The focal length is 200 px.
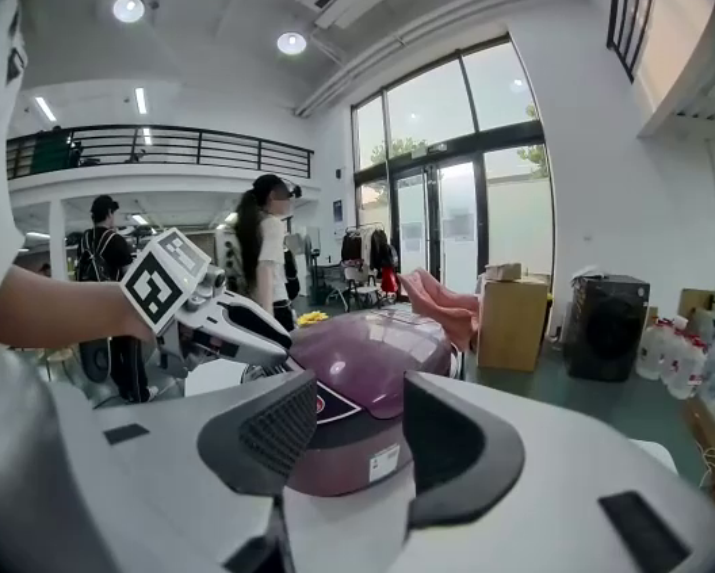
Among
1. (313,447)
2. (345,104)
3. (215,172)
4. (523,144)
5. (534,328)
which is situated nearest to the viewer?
(313,447)

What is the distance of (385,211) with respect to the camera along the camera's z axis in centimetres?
390.2

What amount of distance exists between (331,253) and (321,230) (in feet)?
2.229

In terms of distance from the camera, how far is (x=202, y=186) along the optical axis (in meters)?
3.075

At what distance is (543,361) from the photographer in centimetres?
163.9

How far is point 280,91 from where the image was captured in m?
3.713

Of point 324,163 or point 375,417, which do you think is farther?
point 324,163

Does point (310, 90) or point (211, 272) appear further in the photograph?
point (310, 90)

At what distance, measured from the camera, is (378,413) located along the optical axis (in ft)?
0.647

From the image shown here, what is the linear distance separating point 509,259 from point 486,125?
80.60 inches

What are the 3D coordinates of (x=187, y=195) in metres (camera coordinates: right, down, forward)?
(-3.596, -1.850, 3.360)

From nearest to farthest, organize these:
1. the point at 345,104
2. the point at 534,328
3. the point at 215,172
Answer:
the point at 534,328 → the point at 215,172 → the point at 345,104

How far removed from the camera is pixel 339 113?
3842 mm

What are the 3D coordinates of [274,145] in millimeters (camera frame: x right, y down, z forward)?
(-1973, -3270, 3999)

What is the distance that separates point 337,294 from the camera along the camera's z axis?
419.5cm

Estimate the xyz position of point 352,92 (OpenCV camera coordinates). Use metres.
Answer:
(-0.123, -4.251, 3.432)

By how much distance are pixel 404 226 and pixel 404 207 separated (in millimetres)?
354

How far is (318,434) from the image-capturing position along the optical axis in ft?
0.587

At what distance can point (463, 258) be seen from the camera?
9.803 ft

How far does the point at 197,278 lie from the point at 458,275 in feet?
11.314

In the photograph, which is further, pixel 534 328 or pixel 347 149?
pixel 347 149

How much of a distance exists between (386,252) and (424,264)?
27.97 inches

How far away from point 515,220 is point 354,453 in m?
3.229
